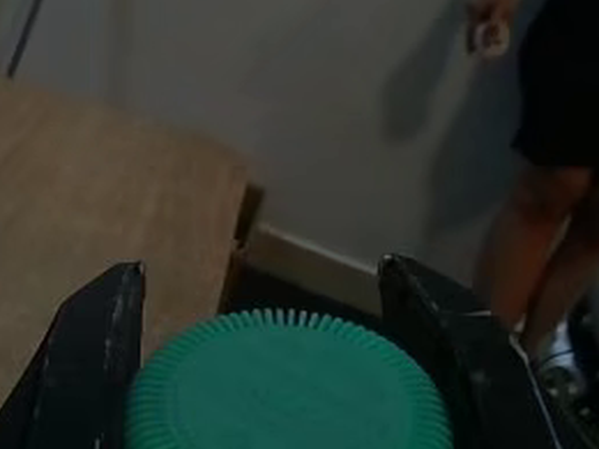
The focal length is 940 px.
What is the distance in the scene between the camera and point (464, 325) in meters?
0.088

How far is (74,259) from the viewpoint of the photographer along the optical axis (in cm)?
46.6

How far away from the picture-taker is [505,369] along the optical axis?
0.084 m

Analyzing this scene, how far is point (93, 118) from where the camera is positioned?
0.617 metres

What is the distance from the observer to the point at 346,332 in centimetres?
8.4

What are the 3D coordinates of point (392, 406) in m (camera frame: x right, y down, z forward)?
(0.008, 0.015, 0.079)

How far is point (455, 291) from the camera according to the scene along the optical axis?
0.094 meters

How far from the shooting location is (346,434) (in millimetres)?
76

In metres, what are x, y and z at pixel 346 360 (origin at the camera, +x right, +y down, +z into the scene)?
(0.004, 0.012, 0.082)

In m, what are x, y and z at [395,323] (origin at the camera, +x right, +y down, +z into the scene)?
(0.009, 0.010, 0.096)

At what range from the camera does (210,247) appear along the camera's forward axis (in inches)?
20.24

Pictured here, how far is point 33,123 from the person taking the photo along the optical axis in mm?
578
